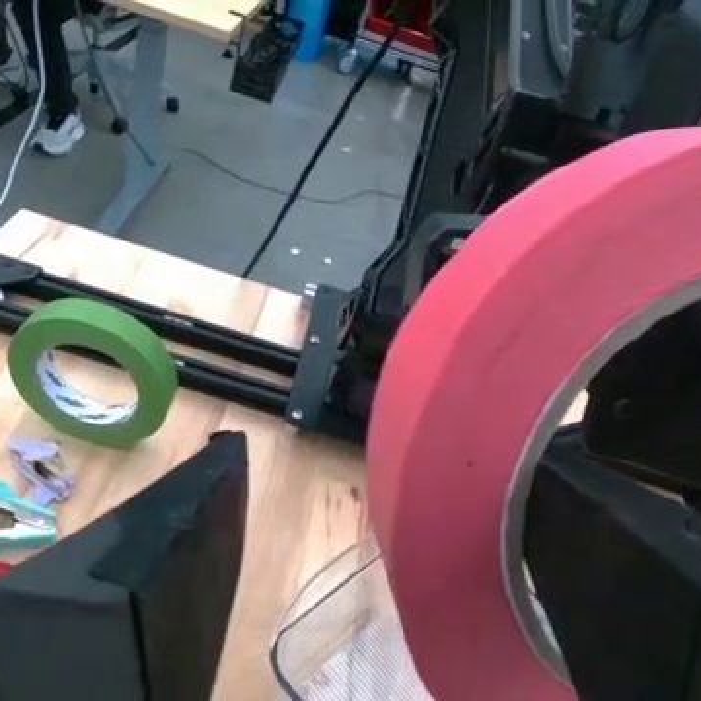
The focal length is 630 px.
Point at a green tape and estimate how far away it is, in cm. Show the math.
Position in the image: (73, 322)
Opposite edges: (31, 318), (158, 427)
Apparent span = sqrt((158 - 31)**2 + (427 - 318)**2) = 167 px
True span ~ 11.8 cm
Distance from the camera = focal length * true span / apparent span = 630 * 11.8 / 167 = 44.5 cm
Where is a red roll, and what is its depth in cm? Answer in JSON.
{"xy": [700, 203], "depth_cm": 8.4}
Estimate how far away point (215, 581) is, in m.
0.084
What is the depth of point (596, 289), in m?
0.086
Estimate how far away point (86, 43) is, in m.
2.407
